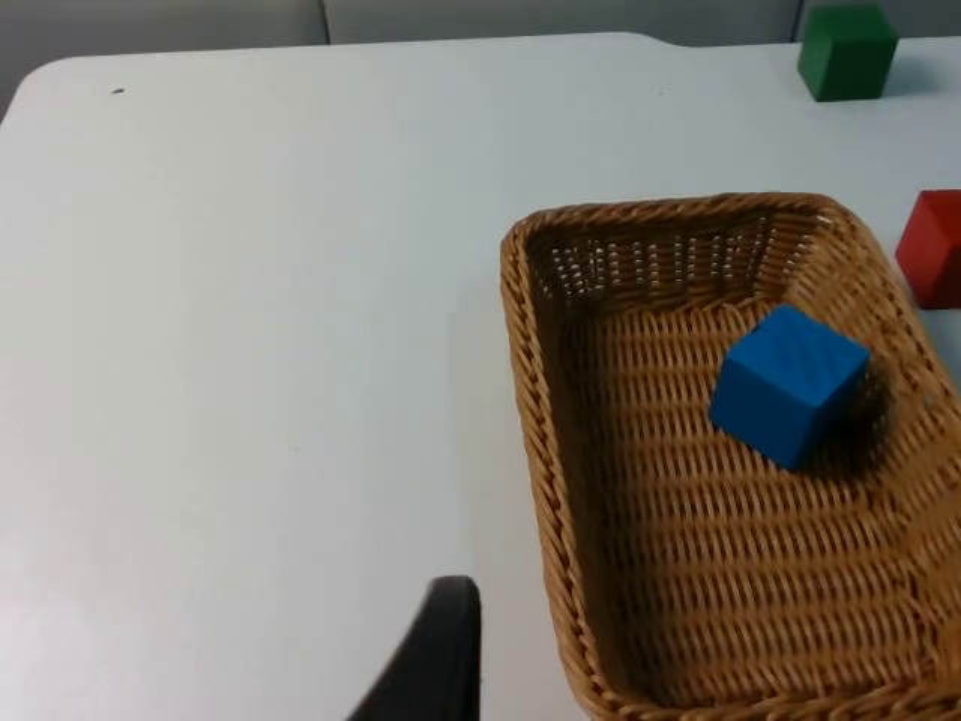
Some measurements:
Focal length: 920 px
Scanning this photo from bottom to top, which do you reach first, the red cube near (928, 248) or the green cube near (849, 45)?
the red cube
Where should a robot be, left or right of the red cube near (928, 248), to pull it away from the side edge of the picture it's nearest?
left
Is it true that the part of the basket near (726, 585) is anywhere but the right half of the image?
no
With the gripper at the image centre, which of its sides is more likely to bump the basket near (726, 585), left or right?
right
